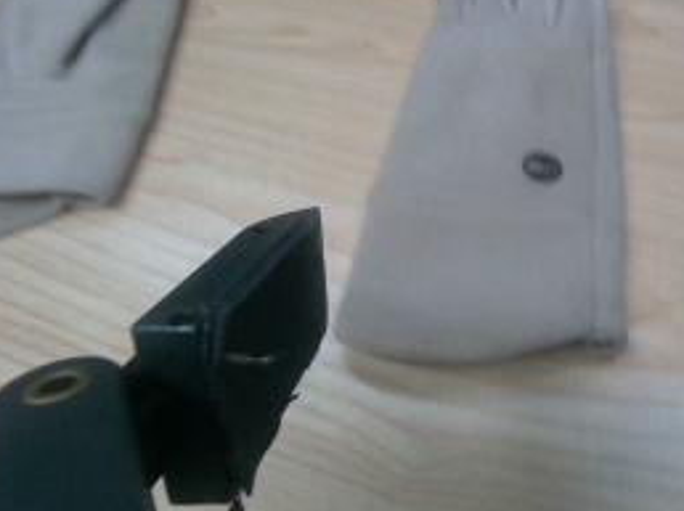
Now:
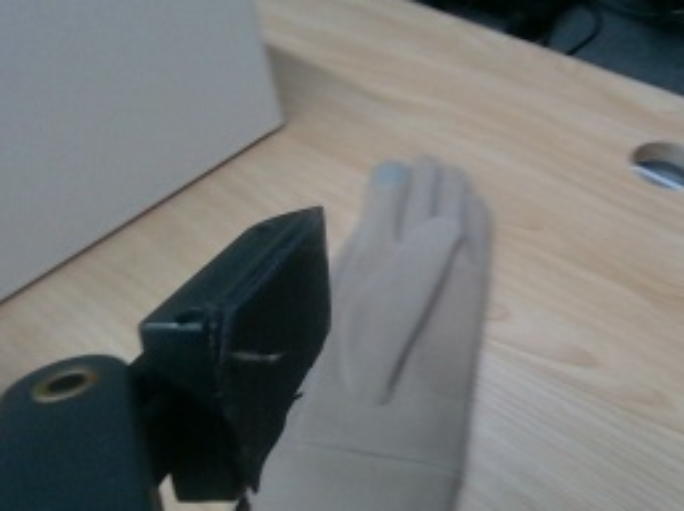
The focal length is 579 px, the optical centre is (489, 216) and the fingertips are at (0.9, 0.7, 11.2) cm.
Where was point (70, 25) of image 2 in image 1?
out of view
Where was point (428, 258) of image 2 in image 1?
out of view
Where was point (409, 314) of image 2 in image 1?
[87, 5]
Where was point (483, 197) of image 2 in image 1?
out of view
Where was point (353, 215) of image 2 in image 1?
out of view
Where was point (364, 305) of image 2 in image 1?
[36, 7]
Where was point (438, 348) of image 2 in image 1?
[126, 33]
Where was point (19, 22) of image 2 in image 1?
out of view
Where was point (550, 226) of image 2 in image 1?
out of view
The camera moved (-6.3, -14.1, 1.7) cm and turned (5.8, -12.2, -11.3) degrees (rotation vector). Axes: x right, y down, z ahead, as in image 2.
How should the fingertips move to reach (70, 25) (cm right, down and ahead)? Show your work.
Match in image 1: out of view, so can't triangulate
Estimated depth: about 26.2 cm
Right of the camera: about -19.2 cm
Down from the camera: about -8.8 cm
Offset = (right, down, depth) - fingertips = (-19.2, -8.8, 26.2) - (0.9, 0.7, 11.2) = (-20.1, -9.5, 15.0) cm
Would the fingertips close on that exact spot? no
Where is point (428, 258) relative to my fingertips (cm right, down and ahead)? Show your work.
Match in image 1: out of view, so can't triangulate
Estimated depth: about 29.9 cm
Right of the camera = (x - centre x) * depth / focal length = (428 - 489) * 29.9 / 579 = -3.2 cm
Down from the camera = (y - centre y) * depth / focal length = (258 - 216) * 29.9 / 579 = 2.2 cm
Offset = (right, down, depth) - fingertips = (-3.2, 2.2, 29.9) - (0.9, 0.7, 11.2) = (-4.1, 1.5, 18.7) cm
Would the fingertips close on that exact spot? no
